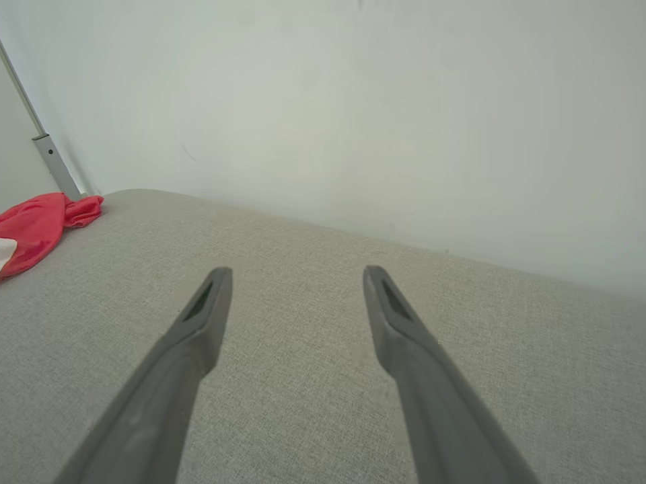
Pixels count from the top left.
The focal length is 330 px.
Looking through the camera, the spot at (439, 197) is about forty-seven centimetres away.
distance from the spot at (210, 327) to the spot at (439, 197) is roughly forty-four centimetres
The 3D distance between the spot at (117, 130) and the spot at (305, 42) comes to fifty-four centimetres.
The camera is separated from the spot at (3, 462) by nineteen centimetres.
The segment joining the spot at (412, 232) and the spot at (256, 453) has a length of forty centimetres.
The distance from the camera to the spot at (117, 130) is seventy-five centimetres.
By my estimate, the spot at (412, 232) is fifty-one centimetres from the camera.
